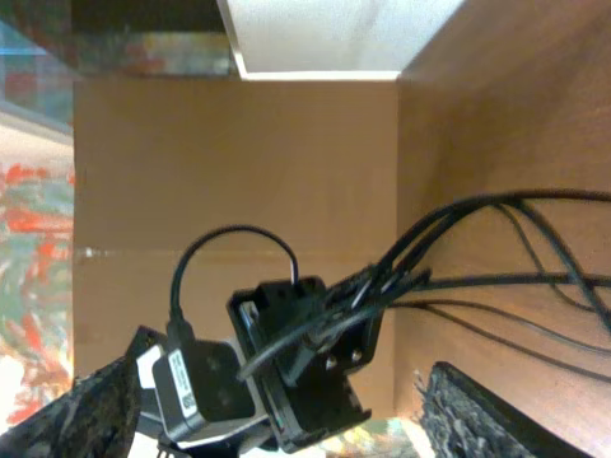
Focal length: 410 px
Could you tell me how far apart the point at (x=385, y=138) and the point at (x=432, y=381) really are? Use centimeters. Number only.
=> 90.9
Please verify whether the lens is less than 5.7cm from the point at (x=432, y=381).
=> No
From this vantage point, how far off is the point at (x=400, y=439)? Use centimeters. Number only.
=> 237.7
